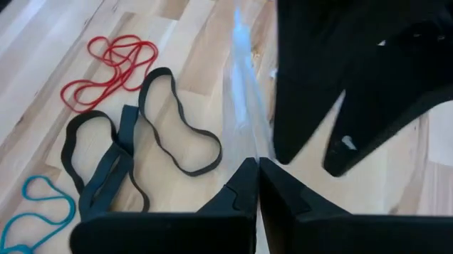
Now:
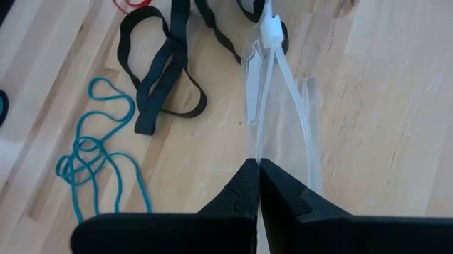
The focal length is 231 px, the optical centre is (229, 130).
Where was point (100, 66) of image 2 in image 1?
[40, 162]
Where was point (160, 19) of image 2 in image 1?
[109, 121]
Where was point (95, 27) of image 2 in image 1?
[38, 120]
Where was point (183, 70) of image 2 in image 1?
[128, 174]
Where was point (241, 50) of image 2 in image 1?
[182, 156]
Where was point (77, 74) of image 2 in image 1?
[10, 169]
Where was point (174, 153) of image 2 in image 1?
out of view
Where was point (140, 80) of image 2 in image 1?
[85, 183]
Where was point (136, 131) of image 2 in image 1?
hidden
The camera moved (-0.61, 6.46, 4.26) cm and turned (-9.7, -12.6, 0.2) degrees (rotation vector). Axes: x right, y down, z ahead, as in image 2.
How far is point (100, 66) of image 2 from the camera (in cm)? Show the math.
Match in image 1: (40, 162)
Lens distortion: small
Corrected for the turn = (40, 162) rotated by (9.7, 12.6, -0.2) degrees = (114, 121)
Shift in y = 121 − 66 = 55 px
Pixels from centre = 121 − 130 = -9 px
Depth = (focal length × move down − pixels from centre × move ahead) / shift = (231 × 6.46 − (-9) × 4.26) / 55 = (1492.26 − (-38.34)) / 55 = 1530.6 / 55 = 27.8 cm
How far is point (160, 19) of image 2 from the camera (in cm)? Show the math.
Match in image 1: (109, 121)
Lens distortion: small
Corrected for the turn = (109, 121) rotated by (9.7, 12.6, -0.2) degrees = (166, 84)
Shift in y = 84 − 19 = 65 px
Pixels from centre = 84 − 130 = -46 px
Depth = (focal length × move down − pixels from centre × move ahead) / shift = (231 × 6.46 − (-46) × 4.26) / 65 = (1492.26 − (-195.96)) / 65 = 1688.22 / 65 = 26.0 cm
